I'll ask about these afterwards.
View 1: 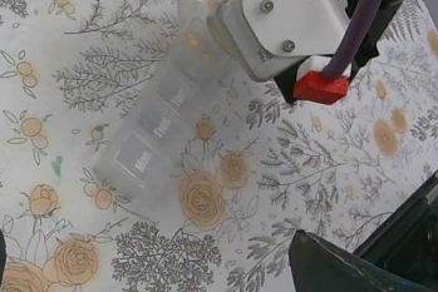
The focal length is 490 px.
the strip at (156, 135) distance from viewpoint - 0.305 meters.
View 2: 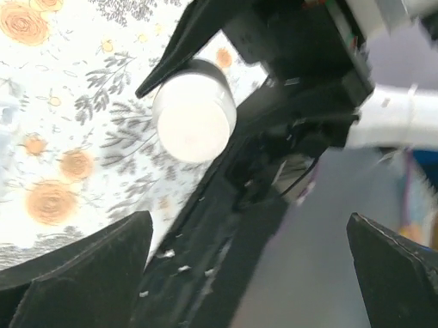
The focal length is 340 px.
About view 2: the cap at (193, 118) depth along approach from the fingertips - 0.057 meters.
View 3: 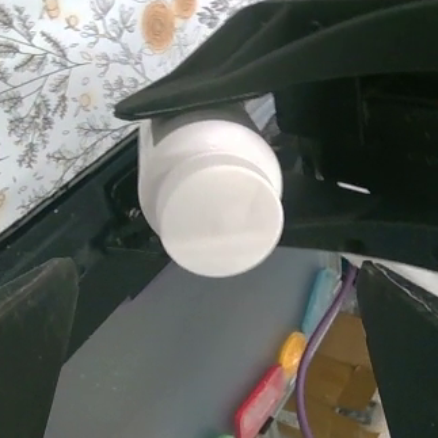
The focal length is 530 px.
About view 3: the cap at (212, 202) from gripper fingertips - 0.023 meters.
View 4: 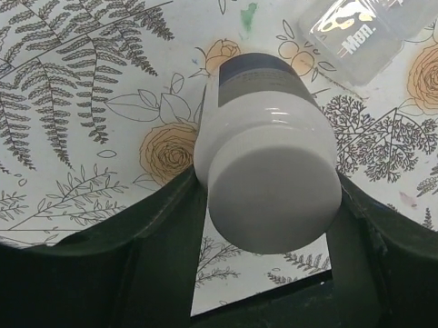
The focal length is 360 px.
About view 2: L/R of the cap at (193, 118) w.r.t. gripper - Left.
